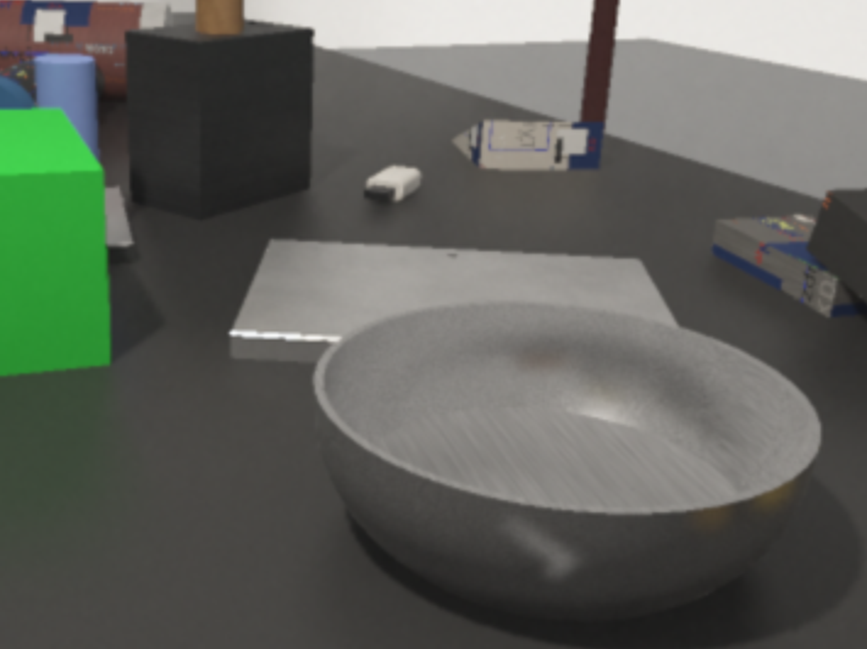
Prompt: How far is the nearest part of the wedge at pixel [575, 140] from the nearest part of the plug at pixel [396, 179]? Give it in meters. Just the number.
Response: 0.061

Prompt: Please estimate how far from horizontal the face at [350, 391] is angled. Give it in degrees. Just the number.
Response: 77

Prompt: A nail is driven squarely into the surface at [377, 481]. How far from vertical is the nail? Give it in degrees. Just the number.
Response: 86

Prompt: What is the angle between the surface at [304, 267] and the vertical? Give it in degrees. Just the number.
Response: 90

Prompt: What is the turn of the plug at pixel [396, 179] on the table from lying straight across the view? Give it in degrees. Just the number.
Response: 72

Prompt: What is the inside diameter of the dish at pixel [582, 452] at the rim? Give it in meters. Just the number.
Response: 0.112

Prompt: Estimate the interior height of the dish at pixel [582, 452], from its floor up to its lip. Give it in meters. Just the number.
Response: 0.028

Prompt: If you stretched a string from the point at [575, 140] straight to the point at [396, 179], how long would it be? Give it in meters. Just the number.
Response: 0.129

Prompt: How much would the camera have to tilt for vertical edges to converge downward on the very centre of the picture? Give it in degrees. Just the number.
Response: 69

